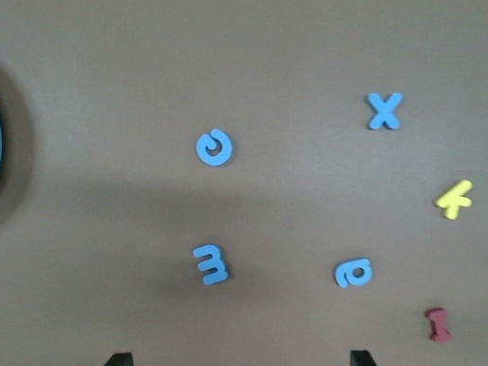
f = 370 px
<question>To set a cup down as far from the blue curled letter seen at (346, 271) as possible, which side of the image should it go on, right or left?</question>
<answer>left</answer>
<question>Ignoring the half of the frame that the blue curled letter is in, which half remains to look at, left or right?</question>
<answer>left</answer>
